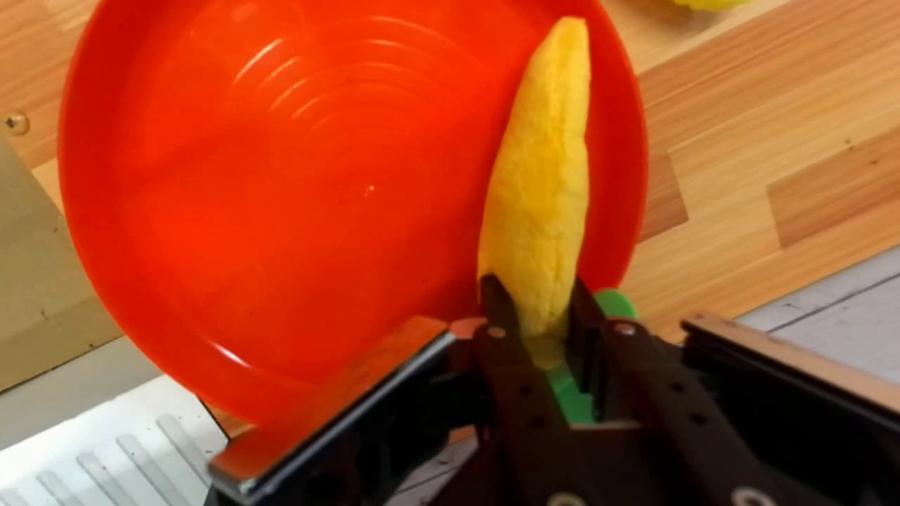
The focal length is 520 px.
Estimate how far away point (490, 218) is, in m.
0.168
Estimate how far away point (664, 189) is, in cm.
20.0
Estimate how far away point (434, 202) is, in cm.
19.2
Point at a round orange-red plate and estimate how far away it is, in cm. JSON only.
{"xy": [296, 211], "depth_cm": 19.0}
